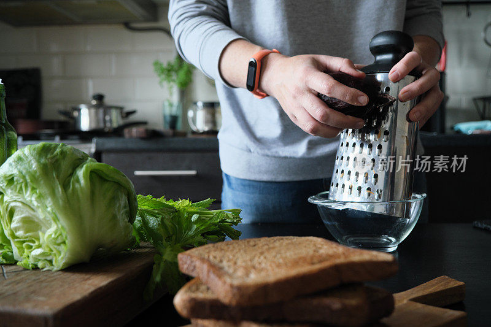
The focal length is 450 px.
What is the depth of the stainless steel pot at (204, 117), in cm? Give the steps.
Endpoints: (187, 116), (221, 116)
Real size ≈ 16.6 cm
Size in the image = 221 - 187 = 34 px
Depth = focal length × real size / size in the image = 450 × 16.6 / 34 = 219.7 cm
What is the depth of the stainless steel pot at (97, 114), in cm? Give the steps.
Endpoints: (58, 111), (136, 110)
Real size ≈ 37.8 cm
Size in the image = √((136 - 58)² + (111 - 110)²) = 78 px
Depth = focal length × real size / size in the image = 450 × 37.8 / 78 = 218.1 cm
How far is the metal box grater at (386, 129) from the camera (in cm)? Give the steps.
Endpoints: (397, 31), (393, 214)
Real size ≈ 26.7 cm
Size in the image = √((397 - 393)² + (214 - 31)²) = 183 px
Depth = focal length × real size / size in the image = 450 × 26.7 / 183 = 65.7 cm
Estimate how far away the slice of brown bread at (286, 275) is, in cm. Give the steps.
Endpoints: (190, 276), (393, 257)
Real size ≈ 16.9 cm
Size in the image = √((393 - 190)² + (276 - 257)²) = 204 px
Depth = focal length × real size / size in the image = 450 × 16.9 / 204 = 37.3 cm
